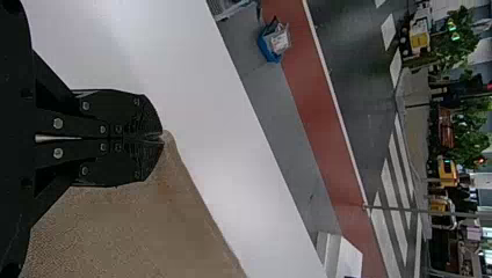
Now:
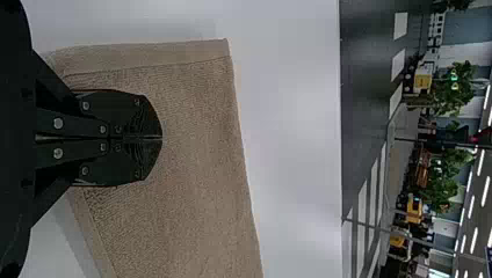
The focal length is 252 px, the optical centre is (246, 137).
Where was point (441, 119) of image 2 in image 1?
[452, 72]
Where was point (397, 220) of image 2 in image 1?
[432, 188]
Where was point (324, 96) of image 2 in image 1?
[238, 149]
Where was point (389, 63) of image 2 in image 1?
[378, 33]
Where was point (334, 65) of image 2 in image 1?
[245, 105]
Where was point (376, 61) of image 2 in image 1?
[362, 36]
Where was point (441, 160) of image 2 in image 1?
[463, 114]
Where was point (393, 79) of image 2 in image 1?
[388, 47]
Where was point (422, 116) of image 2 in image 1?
[431, 74]
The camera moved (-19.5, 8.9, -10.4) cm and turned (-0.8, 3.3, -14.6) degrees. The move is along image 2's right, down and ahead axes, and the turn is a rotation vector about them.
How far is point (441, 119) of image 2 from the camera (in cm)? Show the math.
In image 1: (452, 72)
Lens distortion: small
Without the rotation = (452, 72) rotated by (0.8, -3.3, 14.6) degrees = (439, 121)
Parallax in x = 439 - 441 = -2 px, too small to triangulate
Depth by eye ≈ 881.3 cm
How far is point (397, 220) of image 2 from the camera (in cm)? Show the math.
In image 1: (432, 188)
Lens distortion: small
Without the rotation = (432, 188) rotated by (0.8, -3.3, 14.6) degrees = (393, 224)
Parallax in x = 393 - 397 = -4 px, too small to triangulate
Depth by eye ≈ 825.7 cm
